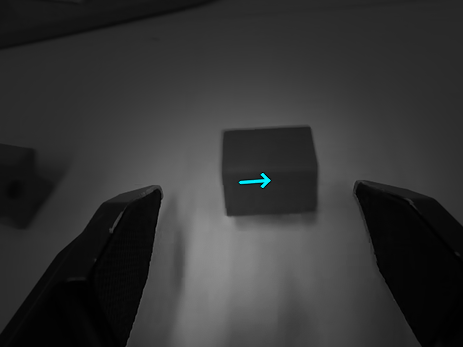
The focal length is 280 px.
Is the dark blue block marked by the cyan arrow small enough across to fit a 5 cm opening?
Yes.
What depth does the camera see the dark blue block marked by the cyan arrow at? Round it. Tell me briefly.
Looks like 9 cm.
